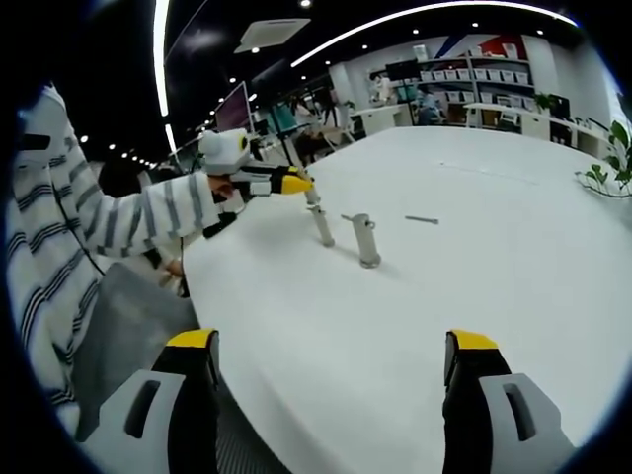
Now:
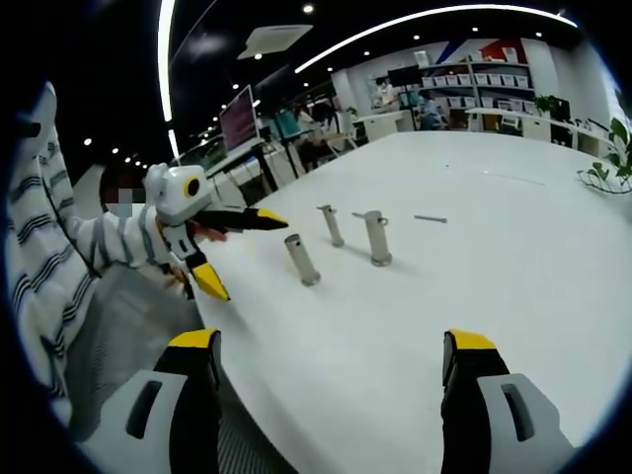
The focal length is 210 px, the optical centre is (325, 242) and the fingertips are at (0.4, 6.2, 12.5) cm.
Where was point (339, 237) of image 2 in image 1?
[329, 237]
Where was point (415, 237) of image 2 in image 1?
[406, 239]
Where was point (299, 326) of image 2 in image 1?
[290, 327]
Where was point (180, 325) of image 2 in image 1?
[176, 324]
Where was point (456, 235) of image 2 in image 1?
[449, 236]
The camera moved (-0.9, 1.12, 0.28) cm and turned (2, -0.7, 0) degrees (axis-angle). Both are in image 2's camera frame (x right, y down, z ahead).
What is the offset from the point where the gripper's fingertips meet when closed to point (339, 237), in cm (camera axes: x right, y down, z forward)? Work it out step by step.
In image 1: (329, 237)
Lens distortion: small
With the camera's turn undone = (329, 237) rotated by (-2, 0.7, 0) degrees = (332, 244)
Disparity in x = 332 − 339 = -7 px, too small to triangulate
Depth ≈ 30.1 cm
Right of the camera ≈ 1.9 cm
Down from the camera ≈ -0.6 cm
From the fingertips = (right, down, depth) − fingertips = (1.9, -0.6, 30.1) − (0.4, 6.2, 12.5) = (1.5, -6.8, 17.6) cm
Is that point where the fingertips would close? no
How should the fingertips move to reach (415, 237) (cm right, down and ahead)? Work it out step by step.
In image 1: (406, 239)
Lens distortion: small
With the camera's turn undone = (406, 239) rotated by (-2, 0.7, 0) degrees = (409, 246)
Disparity in y = 246 − 237 = 9 px, too small to triangulate
Depth ≈ 26.6 cm
Right of the camera ≈ 12.2 cm
Down from the camera ≈ -0.6 cm
From the fingertips = (right, down, depth) − fingertips = (12.2, -0.6, 26.6) − (0.4, 6.2, 12.5) = (11.8, -6.8, 14.1) cm
Is that point where the fingertips would close? no
